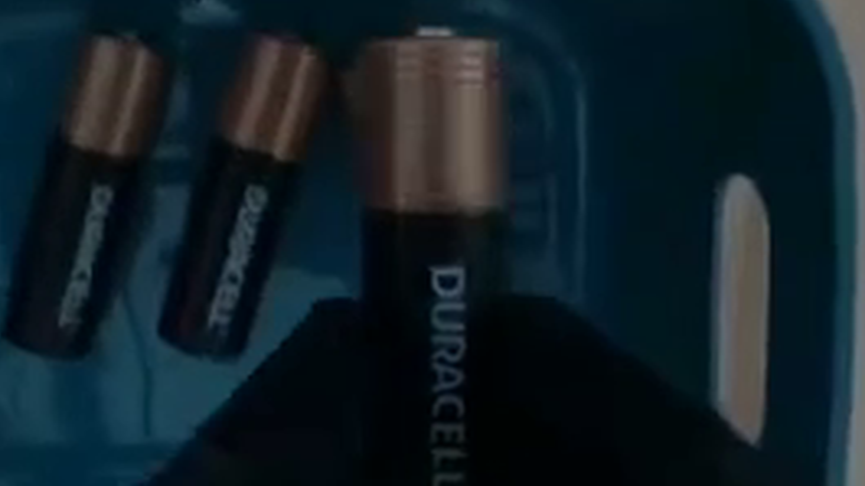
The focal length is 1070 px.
**Question:** If you were aiming the camera, would you swing it right or left to put the black-and-copper battery near <86, 203> dead centre?
**Answer:** left

**Question:** Which way, left or right, should the black-and-copper battery near <86, 203> be pushed, as seen from the camera, to bring it to the middle of the picture?
**Answer:** right

**Question:** Trimming the picture strip by strip from its top, does the black-and-copper battery near <86, 203> survive longer than the dark battery near <425, 76>?
**Answer:** yes

**Question:** If someone viewed this photo upside down, would the black-and-copper battery near <86, 203> look higher than the dark battery near <425, 76> to them?
**Answer:** yes

**Question:** With equal real widths, which would appear wider in the image: the dark battery near <425, 76> or the black-and-copper battery near <86, 203>?
**Answer:** the dark battery

**Question:** A robot ignoring depth compares the image sizes of the black-and-copper battery near <86, 203> and the dark battery near <425, 76>. Would it overestimate or underestimate the true size of the dark battery near <425, 76> relative to the black-and-copper battery near <86, 203>?
**Answer:** overestimate

